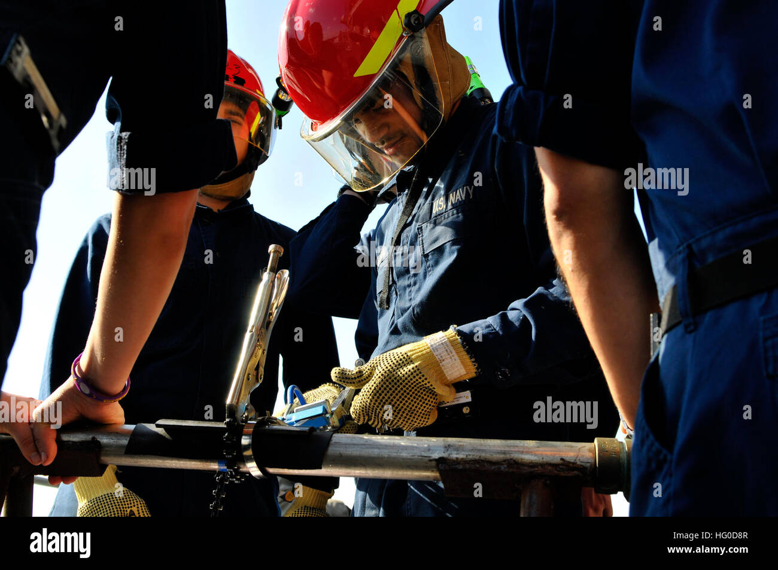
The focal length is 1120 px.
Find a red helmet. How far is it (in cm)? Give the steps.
Position in the image: (243, 127)
Endpoints: (237, 197), (248, 64)
Apparent size = √((248 - 237)² + (197 - 64)²) = 133 px
Physical size ≈ 29.6 cm
Distance from the camera = focal length × physical size / apparent size = 1120 × 29.6 / 133 = 249.3 cm
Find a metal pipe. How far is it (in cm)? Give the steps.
Position in the image: (381, 455)
Endpoints: (62, 443), (595, 463)
Apparent size = √((595 - 62)² + (463 - 443)²) = 533 px
Physical size ≈ 66.8 cm
Distance from the camera = focal length × physical size / apparent size = 1120 × 66.8 / 533 = 140.4 cm
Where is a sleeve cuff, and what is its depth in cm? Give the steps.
Position in the image: (170, 158)
Endpoints: (109, 167), (233, 148)
Apparent size = √((233 - 109)² + (167 - 148)²) = 125 px
Physical size ≈ 15.4 cm
Distance from the camera = focal length × physical size / apparent size = 1120 × 15.4 / 125 = 138.0 cm
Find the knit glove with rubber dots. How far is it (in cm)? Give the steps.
Position in the image: (407, 382)
Endpoints: (352, 407), (468, 355)
Apparent size = √((468 - 352)² + (407 - 355)²) = 127 px
Physical size ≈ 19.1 cm
Distance from the camera = focal length × physical size / apparent size = 1120 × 19.1 / 127 = 168.4 cm
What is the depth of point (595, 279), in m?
1.264
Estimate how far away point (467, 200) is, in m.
1.822
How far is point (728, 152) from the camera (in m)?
1.069
